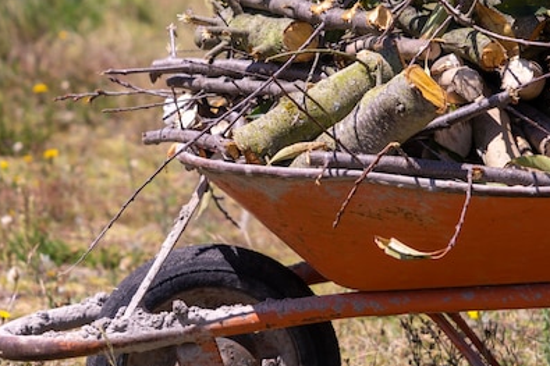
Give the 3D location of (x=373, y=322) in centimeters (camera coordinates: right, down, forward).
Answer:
(36, 51, 763)

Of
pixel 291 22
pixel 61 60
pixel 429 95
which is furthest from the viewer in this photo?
pixel 61 60

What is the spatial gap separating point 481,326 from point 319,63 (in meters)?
2.26

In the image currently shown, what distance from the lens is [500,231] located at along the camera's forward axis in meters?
4.42

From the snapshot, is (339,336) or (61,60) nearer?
(339,336)

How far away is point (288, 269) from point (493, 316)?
2315mm

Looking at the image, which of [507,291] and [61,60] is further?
[61,60]

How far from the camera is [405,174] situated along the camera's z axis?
14.8 ft

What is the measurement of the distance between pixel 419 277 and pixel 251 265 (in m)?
0.64

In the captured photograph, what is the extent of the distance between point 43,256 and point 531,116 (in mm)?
3581

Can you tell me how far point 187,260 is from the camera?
5.30 metres

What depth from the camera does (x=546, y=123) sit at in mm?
4738

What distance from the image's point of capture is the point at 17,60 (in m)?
13.4

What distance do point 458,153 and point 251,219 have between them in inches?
213

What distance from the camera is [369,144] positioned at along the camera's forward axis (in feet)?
14.8

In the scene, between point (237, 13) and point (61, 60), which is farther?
point (61, 60)

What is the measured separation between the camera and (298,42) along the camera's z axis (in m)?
5.06

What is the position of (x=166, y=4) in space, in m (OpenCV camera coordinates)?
(-1.09, -1.79, 20.78)

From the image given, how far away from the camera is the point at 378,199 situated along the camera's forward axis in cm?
443

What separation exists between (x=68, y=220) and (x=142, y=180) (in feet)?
3.89

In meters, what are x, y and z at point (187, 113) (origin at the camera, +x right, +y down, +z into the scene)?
(-0.23, -0.19, 5.51)

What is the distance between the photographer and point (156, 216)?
979 cm

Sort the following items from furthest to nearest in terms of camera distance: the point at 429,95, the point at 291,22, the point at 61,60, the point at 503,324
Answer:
the point at 61,60 → the point at 503,324 → the point at 291,22 → the point at 429,95
